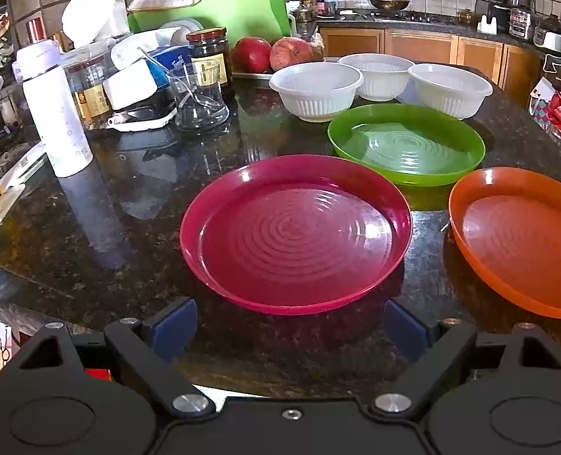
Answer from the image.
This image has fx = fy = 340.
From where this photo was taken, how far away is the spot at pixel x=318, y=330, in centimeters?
21.5 centimeters
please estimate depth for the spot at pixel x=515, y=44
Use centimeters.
192.1 centimeters
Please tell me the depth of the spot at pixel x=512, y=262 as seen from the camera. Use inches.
8.9 inches
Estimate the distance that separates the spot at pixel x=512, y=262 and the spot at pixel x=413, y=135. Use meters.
0.222 meters
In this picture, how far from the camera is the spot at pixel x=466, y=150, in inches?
13.8 inches
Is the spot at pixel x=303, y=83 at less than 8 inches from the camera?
No
